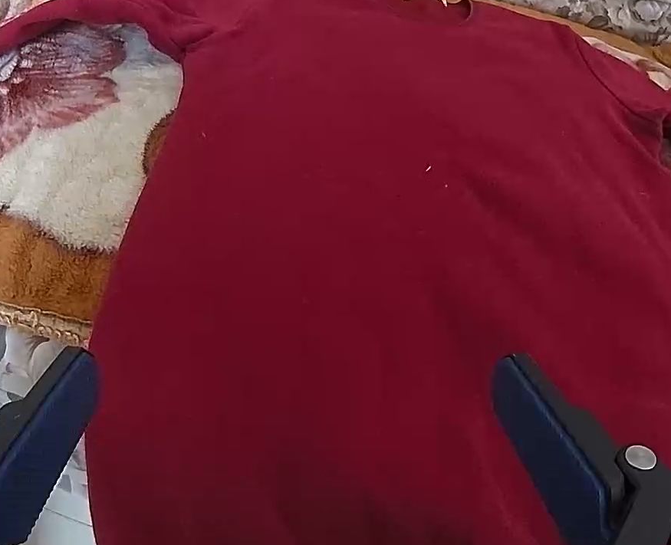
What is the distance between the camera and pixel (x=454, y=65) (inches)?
13.0 inches.
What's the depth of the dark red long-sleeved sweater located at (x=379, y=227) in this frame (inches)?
9.5 inches.
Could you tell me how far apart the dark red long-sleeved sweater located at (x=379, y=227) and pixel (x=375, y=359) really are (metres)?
0.073 metres.
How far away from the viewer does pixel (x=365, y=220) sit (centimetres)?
24.2 centimetres.
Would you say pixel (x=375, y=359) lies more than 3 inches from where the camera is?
Yes.
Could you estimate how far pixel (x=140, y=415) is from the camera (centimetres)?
17.2 centimetres.
